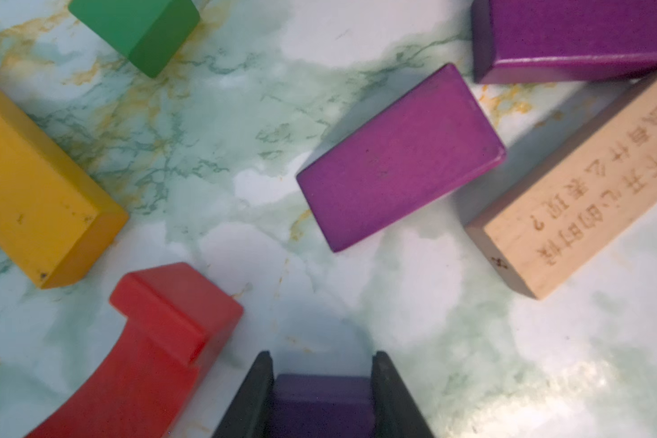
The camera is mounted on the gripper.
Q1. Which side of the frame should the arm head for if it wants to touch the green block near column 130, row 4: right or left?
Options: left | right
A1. left

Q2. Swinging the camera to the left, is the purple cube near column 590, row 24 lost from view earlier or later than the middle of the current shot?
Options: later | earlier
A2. earlier

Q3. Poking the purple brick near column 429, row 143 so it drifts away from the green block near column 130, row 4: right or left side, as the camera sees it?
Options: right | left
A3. left

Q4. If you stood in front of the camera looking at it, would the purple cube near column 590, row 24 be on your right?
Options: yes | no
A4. no

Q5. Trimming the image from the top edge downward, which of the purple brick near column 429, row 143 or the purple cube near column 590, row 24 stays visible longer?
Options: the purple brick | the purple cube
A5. the purple brick

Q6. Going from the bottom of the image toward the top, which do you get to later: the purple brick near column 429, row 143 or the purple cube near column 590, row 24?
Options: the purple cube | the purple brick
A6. the purple cube

